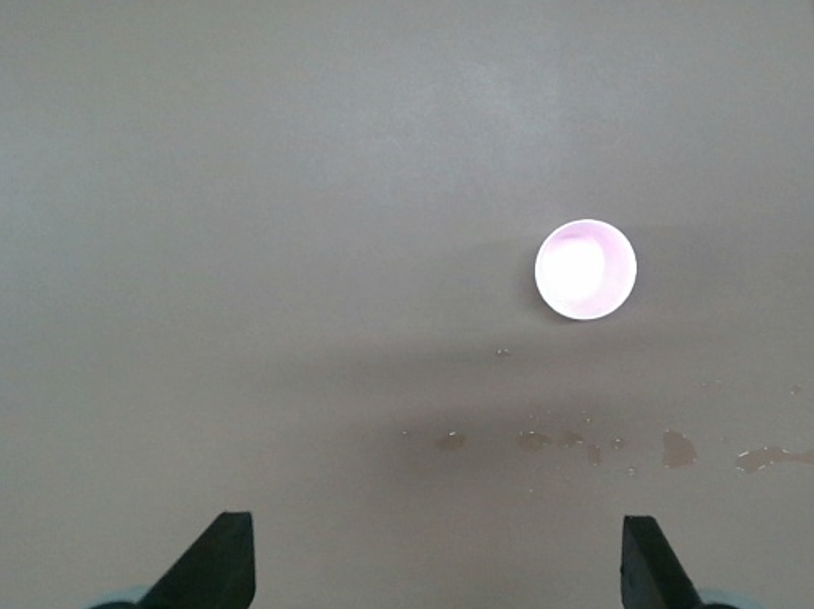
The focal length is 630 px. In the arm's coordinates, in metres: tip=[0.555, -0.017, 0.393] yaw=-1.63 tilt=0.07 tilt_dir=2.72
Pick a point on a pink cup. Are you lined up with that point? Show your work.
Pink cup: pixel (584, 261)
Spot straight below the gripper: (479, 295)
Gap right in the picture ≈ 0.092 m
Gap up in the picture ≈ 0.029 m
Picture right, in the arm's axes = (cos(yaw), sin(yaw)) = (cos(-1.63), sin(-1.63)) = (-0.059, -0.998)
Picture up, in the arm's axes = (-sin(yaw), cos(yaw)) = (0.998, -0.059)
Move = gap right * picture right + gap up * picture up = 0.092 * (-0.059, -0.998) + 0.029 * (0.998, -0.059) = (0.024, -0.094) m
Target = tip + move = (0.555, -0.017) + (0.024, -0.094) = (0.579, -0.111) m
Length of the move = sqrt(0.024^2 + (-0.094)^2) = 0.097 m
Lined up (within 0.02 m)? 0.097 >= 0.02, so no
